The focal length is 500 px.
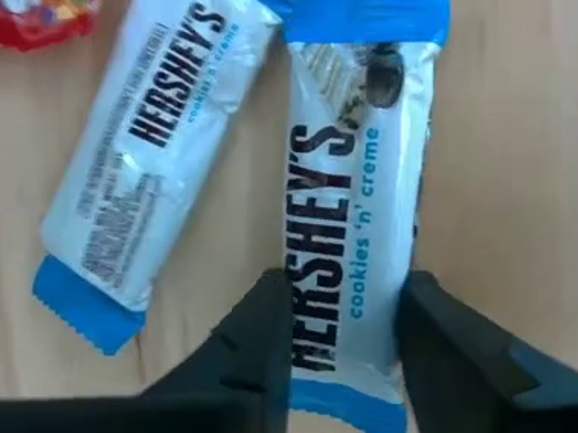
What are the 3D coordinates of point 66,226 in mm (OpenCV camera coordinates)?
(-50, 2, 114)

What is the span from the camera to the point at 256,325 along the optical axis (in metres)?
0.080

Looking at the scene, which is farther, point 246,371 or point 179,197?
point 179,197

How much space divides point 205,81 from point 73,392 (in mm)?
86

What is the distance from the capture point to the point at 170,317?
12.1cm

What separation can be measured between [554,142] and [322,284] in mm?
54

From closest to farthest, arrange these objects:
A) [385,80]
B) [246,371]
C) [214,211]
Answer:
[246,371] → [385,80] → [214,211]

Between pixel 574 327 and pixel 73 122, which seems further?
pixel 73 122

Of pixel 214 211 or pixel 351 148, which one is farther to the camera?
pixel 214 211

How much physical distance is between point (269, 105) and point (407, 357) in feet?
0.196

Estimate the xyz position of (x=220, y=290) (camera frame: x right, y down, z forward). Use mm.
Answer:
(-16, 17, 117)

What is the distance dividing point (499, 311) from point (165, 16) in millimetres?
92

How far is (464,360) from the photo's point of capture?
6.9 centimetres

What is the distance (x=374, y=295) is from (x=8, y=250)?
95mm

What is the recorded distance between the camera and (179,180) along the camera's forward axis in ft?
0.351

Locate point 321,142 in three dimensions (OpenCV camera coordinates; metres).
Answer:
(0.006, -0.014, 0.097)

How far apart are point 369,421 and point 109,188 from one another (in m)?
0.074

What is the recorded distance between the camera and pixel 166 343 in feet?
0.398

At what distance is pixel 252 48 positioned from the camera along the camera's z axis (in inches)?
3.98

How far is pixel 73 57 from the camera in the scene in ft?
0.396

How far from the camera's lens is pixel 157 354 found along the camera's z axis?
0.122m

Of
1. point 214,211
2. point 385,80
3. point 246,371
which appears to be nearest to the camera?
point 246,371

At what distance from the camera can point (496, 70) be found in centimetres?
9.7
